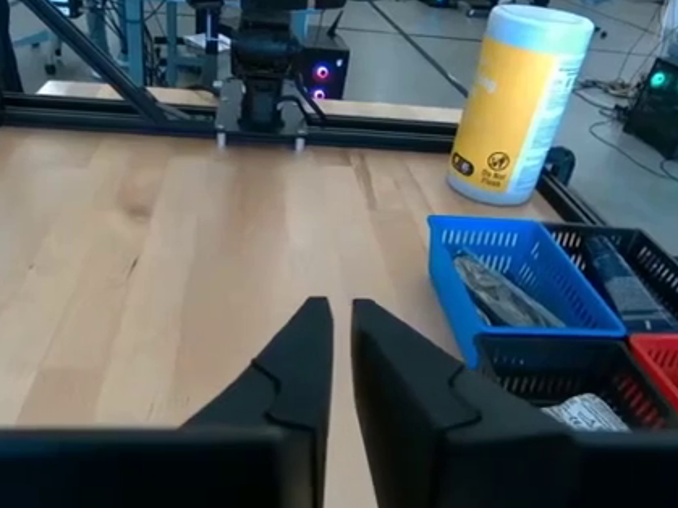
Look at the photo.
The gap from the gripper tips to the blue bin located at (512,245) is around 44.2 cm.
